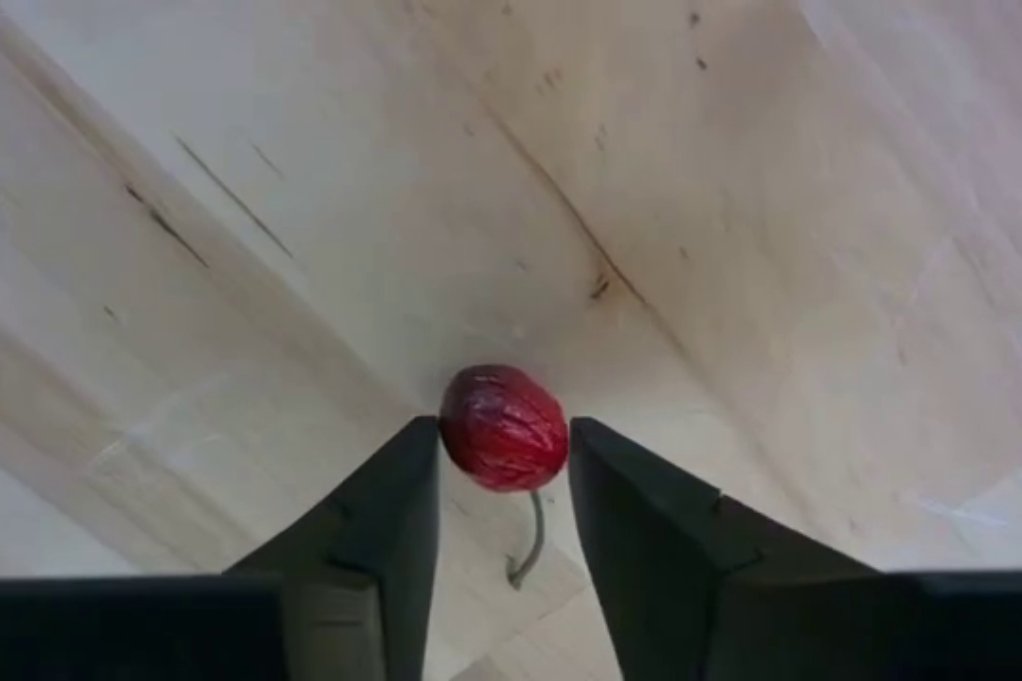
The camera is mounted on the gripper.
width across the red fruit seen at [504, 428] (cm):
2.1
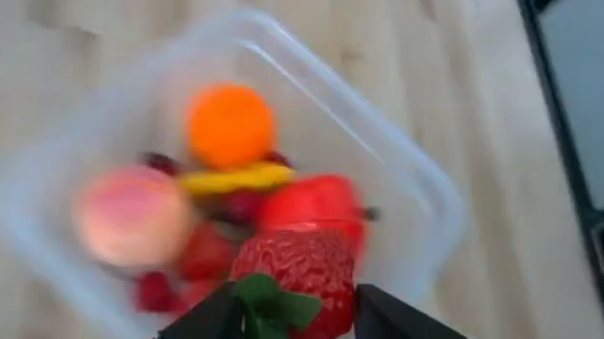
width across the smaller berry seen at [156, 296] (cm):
1.9
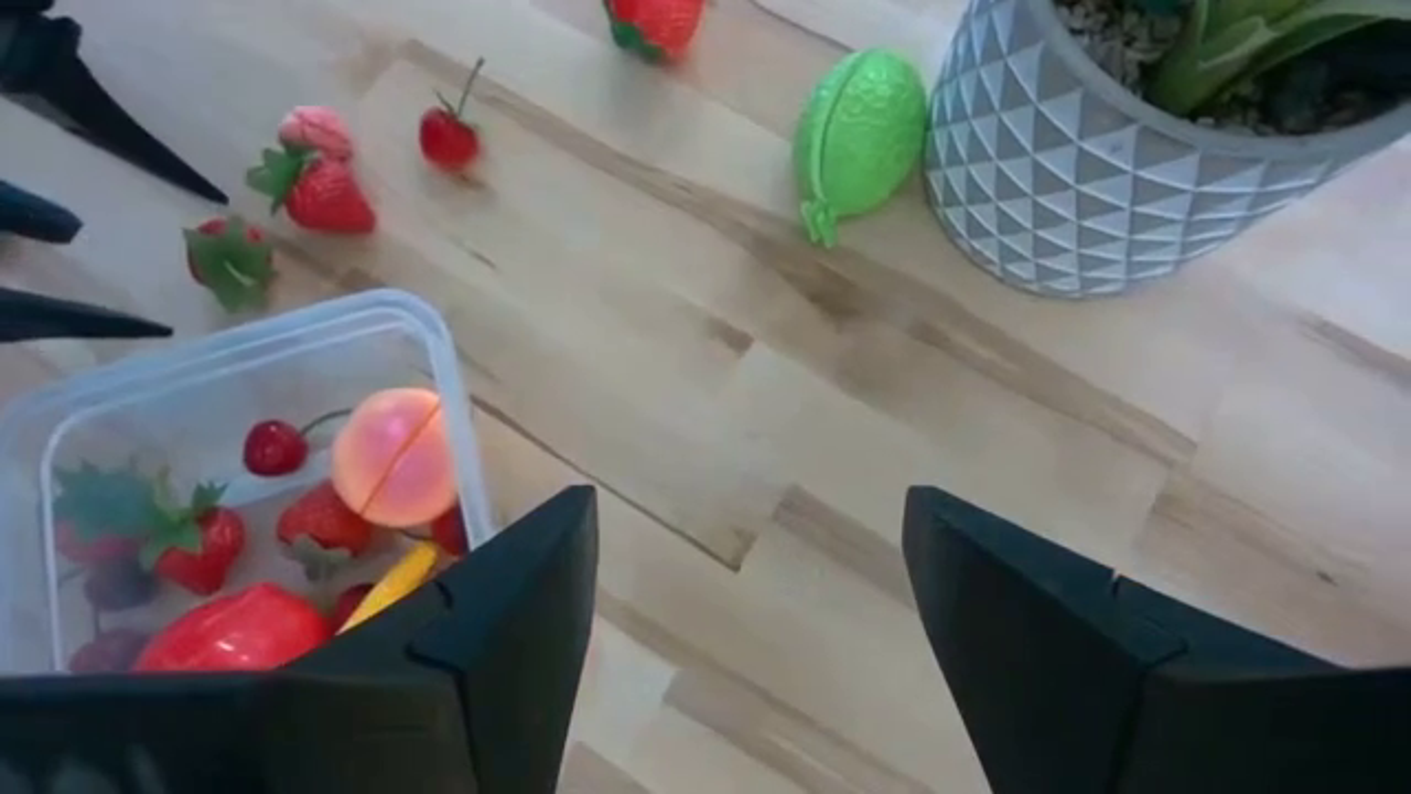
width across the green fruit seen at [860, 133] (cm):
4.9
